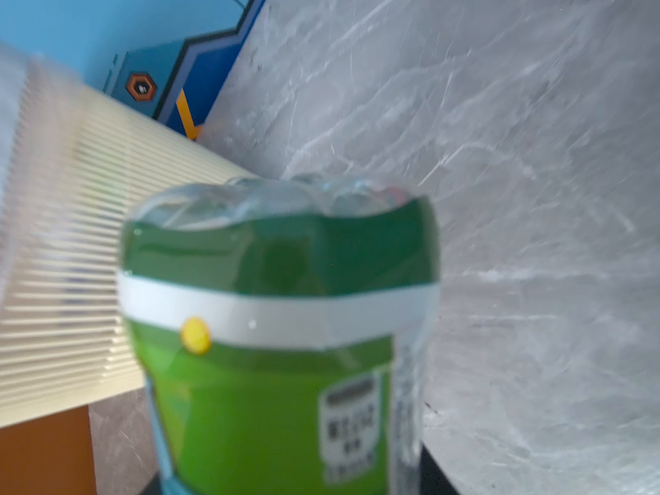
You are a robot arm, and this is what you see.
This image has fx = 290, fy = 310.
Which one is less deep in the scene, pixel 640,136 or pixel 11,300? pixel 11,300
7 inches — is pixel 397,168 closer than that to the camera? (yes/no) no
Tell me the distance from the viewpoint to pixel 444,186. 10.5 inches
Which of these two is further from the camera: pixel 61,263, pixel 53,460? pixel 53,460
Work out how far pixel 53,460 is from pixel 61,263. 32.3 inches
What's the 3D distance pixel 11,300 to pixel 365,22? 15.4 inches
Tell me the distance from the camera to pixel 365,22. 13.2 inches
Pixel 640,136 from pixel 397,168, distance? 6.2 inches
